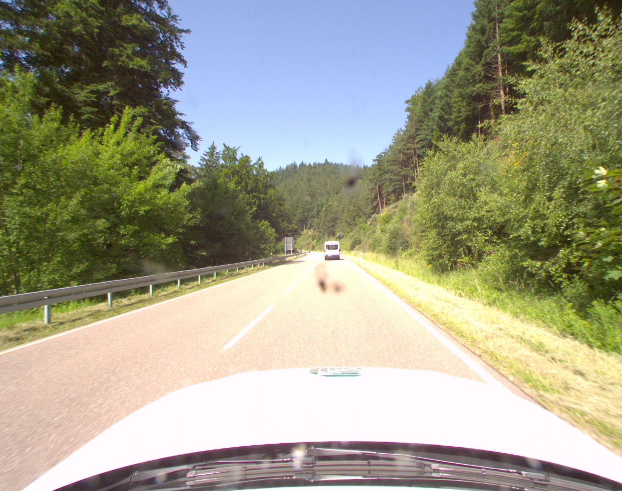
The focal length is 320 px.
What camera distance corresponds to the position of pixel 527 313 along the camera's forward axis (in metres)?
6.63

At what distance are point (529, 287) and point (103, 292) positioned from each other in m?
11.5

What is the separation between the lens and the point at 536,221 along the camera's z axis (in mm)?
7074

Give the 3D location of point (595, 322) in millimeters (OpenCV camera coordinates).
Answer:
(4623, 1238, 4912)

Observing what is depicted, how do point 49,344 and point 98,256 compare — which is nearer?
point 49,344

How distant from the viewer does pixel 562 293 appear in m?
7.04

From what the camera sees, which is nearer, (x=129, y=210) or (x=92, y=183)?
(x=92, y=183)

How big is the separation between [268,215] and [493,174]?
66.4 meters

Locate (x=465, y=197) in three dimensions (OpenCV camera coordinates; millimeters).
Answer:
(6321, -1910, 12679)

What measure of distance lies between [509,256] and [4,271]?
15.2 m

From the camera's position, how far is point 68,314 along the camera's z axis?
8.13 metres

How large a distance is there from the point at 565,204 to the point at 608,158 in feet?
4.11

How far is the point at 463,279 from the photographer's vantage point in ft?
39.3

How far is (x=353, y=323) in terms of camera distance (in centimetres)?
661

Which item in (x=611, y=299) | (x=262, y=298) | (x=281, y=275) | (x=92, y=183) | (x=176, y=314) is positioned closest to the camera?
(x=611, y=299)

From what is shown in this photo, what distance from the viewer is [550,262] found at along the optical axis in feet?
23.6

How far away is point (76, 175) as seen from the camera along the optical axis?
12154 millimetres

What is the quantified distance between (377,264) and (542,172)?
2058 cm

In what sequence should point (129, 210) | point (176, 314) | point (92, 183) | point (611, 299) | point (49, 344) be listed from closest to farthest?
point (611, 299) → point (49, 344) → point (176, 314) → point (92, 183) → point (129, 210)

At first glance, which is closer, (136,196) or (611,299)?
(611,299)

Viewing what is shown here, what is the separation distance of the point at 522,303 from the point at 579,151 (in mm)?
3399

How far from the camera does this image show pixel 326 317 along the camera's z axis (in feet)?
23.2

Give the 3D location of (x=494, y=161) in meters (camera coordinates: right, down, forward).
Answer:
(7.29, -3.25, 12.23)
